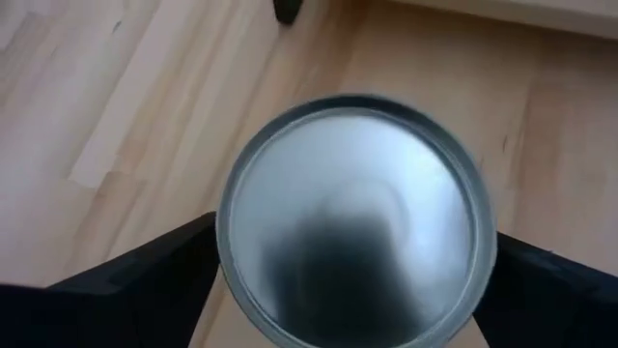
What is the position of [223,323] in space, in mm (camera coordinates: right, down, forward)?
(-44, 73, 155)

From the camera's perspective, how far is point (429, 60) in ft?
0.626

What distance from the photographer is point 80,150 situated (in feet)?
0.604

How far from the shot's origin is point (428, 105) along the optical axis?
18.3 cm

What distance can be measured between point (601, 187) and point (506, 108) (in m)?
0.063

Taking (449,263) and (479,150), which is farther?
(479,150)

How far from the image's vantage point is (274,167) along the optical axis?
8.1cm

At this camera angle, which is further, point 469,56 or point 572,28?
point 469,56

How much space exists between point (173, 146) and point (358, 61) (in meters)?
0.123

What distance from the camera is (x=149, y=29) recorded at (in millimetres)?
206

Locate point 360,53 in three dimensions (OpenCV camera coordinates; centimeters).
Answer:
(3.1, -7.7, 19.4)

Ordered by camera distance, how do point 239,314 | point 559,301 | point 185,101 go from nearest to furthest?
1. point 559,301
2. point 239,314
3. point 185,101

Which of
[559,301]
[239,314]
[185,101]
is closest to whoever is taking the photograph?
[559,301]

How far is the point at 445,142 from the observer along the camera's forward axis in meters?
0.076

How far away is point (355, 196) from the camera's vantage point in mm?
77

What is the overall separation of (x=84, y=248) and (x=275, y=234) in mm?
149

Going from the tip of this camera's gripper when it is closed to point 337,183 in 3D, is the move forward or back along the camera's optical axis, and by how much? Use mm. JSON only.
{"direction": "back", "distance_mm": 31}

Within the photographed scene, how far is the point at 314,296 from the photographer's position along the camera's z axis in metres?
0.072

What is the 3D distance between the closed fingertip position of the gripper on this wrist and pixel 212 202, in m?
0.090

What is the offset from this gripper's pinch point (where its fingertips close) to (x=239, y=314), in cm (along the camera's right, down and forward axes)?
(-4.6, 5.0, 4.7)

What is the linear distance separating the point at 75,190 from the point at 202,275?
0.459ft

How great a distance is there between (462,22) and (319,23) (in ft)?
0.298

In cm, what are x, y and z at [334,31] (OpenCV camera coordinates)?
(1.5, -9.3, 19.9)

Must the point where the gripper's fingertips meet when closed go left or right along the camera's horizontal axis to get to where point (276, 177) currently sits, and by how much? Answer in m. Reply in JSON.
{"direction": "left", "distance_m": 0.019}

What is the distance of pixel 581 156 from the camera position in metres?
0.170

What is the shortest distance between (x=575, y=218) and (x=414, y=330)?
14.8 cm
